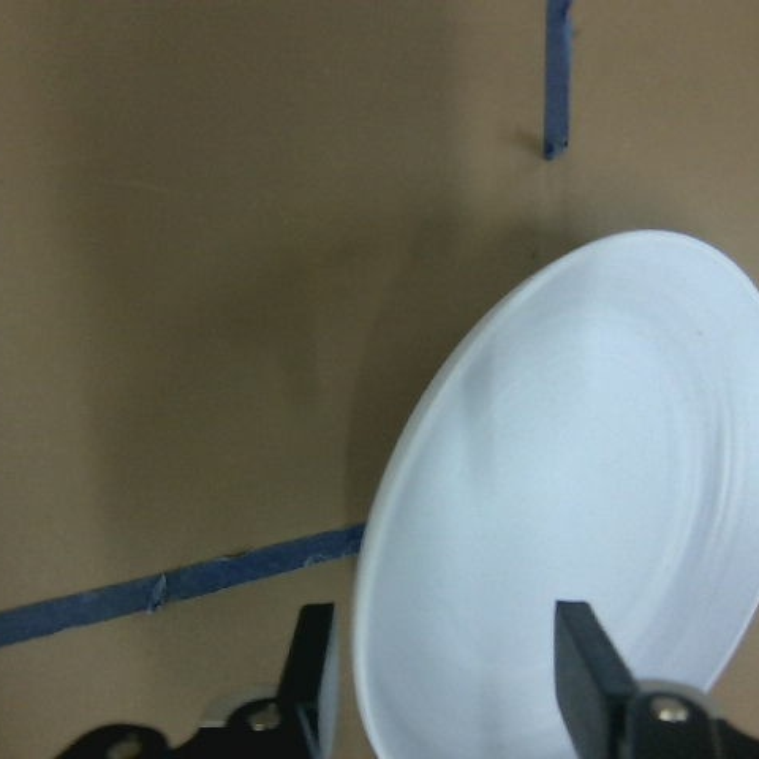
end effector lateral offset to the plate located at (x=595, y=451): Right 6.6 cm.
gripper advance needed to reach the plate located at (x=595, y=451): 12.2 cm.
